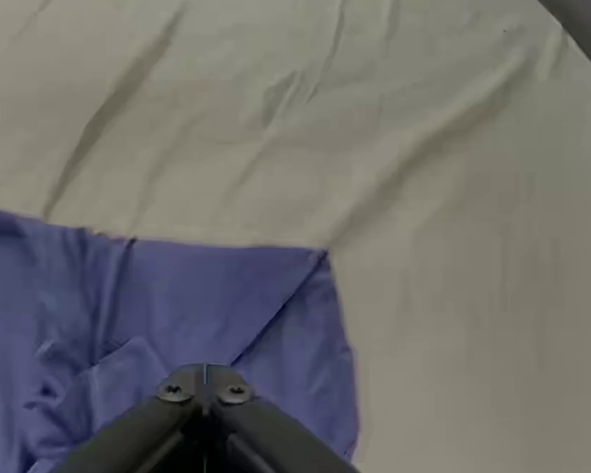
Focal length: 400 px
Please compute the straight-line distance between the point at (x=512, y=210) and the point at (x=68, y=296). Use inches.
Approx. 14.0 in

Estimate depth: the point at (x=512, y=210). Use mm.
Approx. 327 mm

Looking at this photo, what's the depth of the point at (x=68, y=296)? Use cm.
Approx. 23.3 cm

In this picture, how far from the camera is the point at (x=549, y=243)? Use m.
Approx. 0.313 m

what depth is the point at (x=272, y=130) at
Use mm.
Approx. 341 mm

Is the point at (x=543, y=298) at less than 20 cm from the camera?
Nope

